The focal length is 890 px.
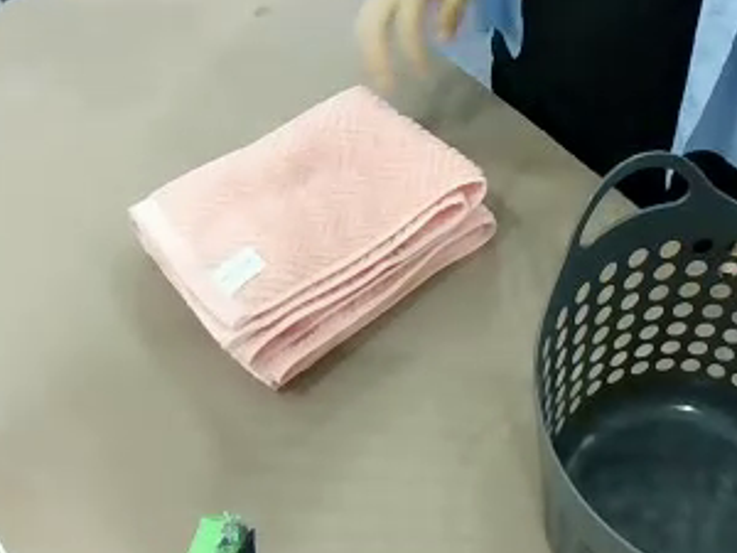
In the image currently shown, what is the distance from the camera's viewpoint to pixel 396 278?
0.697 meters

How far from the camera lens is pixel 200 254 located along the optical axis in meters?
0.678

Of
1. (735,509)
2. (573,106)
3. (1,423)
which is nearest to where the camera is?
(735,509)

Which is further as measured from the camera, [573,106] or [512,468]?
[573,106]

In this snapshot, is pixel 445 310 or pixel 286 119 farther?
pixel 286 119

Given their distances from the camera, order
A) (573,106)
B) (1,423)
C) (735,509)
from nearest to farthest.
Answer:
(735,509) → (1,423) → (573,106)

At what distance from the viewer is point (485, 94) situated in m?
0.852

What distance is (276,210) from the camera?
706 millimetres

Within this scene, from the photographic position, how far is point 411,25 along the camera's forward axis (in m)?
0.743

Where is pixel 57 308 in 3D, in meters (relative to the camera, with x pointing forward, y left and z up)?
(0.734, 0.269, -0.027)

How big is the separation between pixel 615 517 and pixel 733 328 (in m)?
0.158

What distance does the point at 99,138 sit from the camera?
847 millimetres

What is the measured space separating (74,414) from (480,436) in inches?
12.51

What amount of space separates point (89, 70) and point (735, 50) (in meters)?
0.653

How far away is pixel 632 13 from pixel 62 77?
592 millimetres

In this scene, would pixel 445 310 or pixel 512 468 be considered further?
pixel 445 310

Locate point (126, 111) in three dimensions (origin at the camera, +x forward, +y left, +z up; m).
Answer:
(0.867, 0.247, 0.165)

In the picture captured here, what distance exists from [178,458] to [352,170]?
271 millimetres

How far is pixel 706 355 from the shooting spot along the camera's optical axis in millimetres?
594

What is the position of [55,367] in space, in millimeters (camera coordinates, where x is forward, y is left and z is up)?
(698, 259, -73)

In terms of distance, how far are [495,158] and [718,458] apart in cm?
34.0

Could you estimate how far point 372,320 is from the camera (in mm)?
698

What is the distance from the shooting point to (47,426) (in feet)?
2.193
